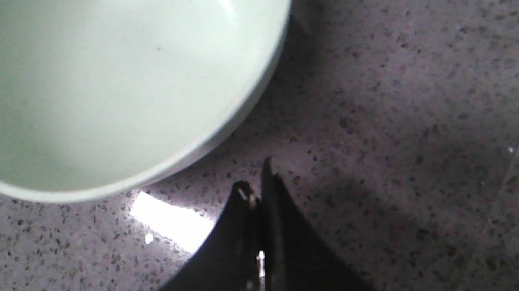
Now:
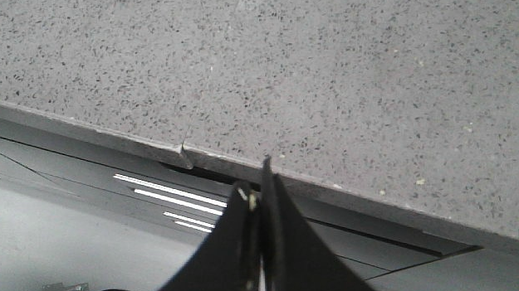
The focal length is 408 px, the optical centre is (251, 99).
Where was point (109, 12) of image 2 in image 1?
out of view
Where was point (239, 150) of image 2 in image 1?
out of view
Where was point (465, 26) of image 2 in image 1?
out of view
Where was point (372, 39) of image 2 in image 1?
out of view
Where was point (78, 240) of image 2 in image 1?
hidden
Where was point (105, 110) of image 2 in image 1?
out of view
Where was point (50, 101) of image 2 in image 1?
out of view
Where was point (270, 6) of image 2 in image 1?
out of view
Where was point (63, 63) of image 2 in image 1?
out of view
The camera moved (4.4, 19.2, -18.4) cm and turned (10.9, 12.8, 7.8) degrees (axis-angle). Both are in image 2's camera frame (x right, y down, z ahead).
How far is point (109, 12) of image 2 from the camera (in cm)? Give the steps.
Same point in image 1: out of view, so can't triangulate
Depth by eye: about 30.3 cm
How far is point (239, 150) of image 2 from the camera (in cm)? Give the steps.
Same point in image 1: out of view, so can't triangulate
Depth by eye: about 25.0 cm
